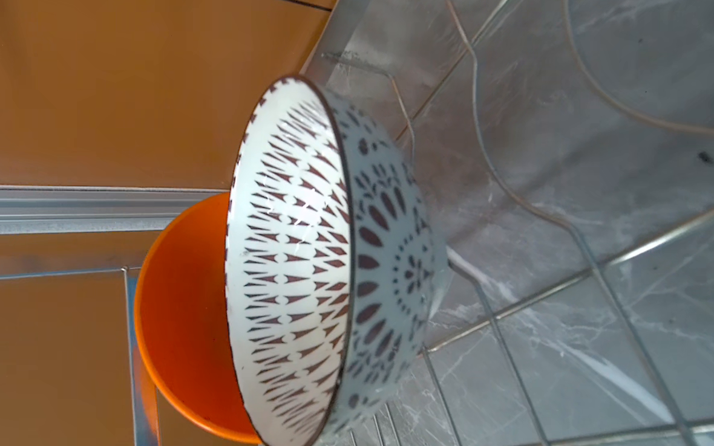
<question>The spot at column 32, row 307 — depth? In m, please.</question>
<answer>The depth is 0.437 m.</answer>
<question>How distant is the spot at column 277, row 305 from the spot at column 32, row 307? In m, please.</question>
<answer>Somewhere around 0.449 m.</answer>
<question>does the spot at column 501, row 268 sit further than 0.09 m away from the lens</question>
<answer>Yep.</answer>
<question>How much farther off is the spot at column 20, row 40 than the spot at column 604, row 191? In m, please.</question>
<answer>The gap is 0.121 m.</answer>
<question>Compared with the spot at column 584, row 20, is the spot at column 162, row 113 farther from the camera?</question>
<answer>Yep.</answer>
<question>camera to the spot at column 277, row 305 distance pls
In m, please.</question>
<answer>It's 0.174 m away.</answer>
